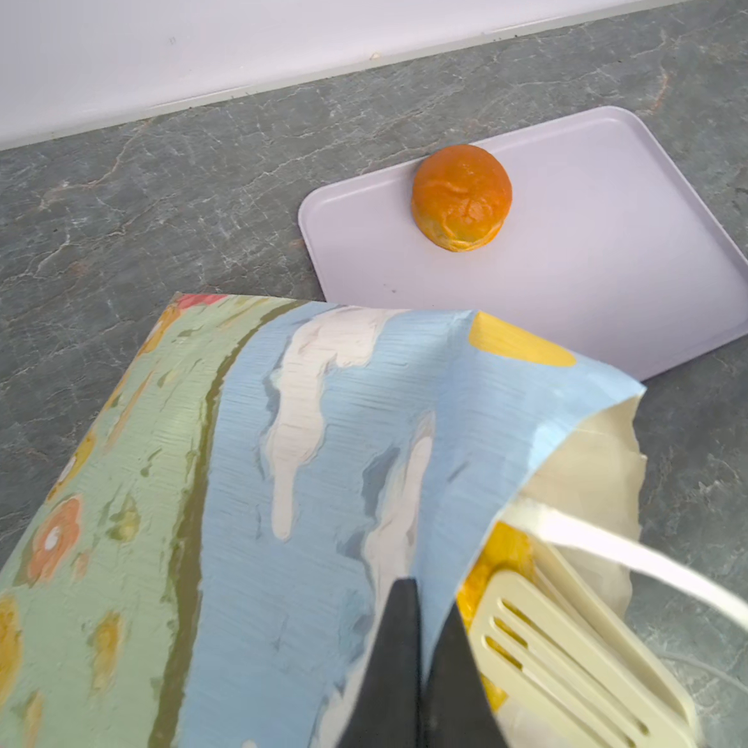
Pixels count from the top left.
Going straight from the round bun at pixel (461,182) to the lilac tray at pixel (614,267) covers 16 cm.
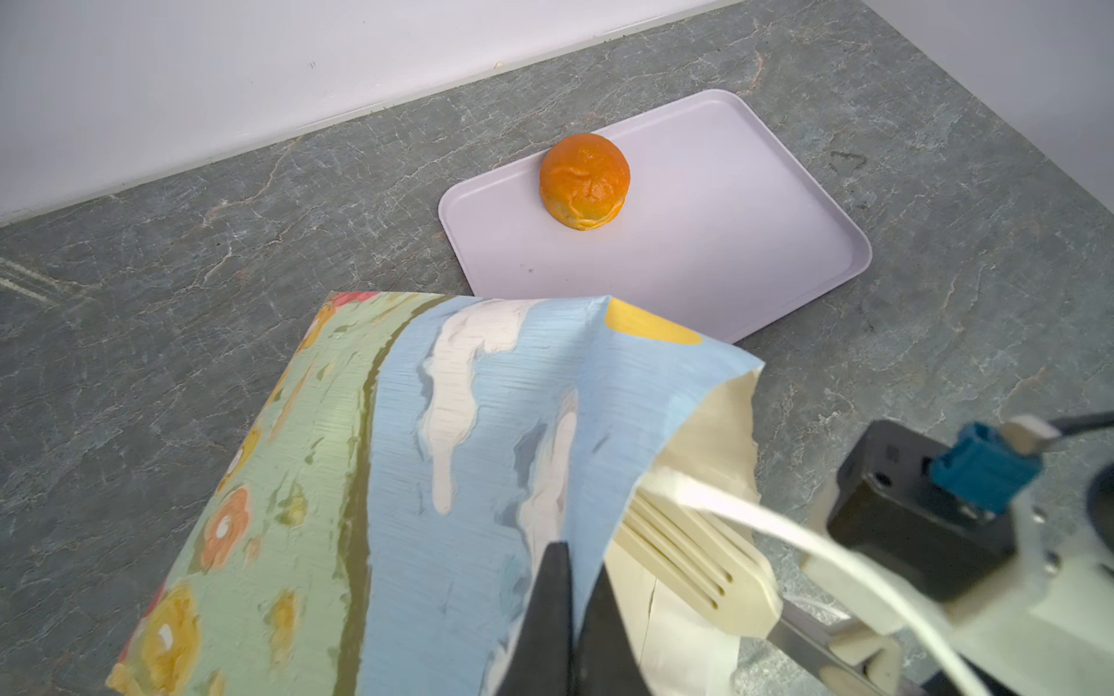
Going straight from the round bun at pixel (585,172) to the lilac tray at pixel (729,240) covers 16 cm.
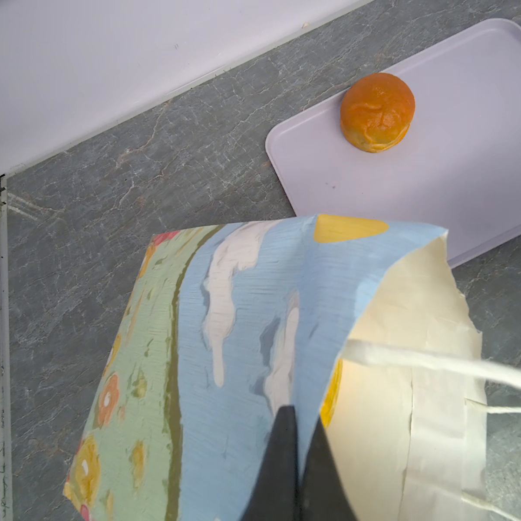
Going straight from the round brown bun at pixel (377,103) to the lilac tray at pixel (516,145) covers 18 cm.
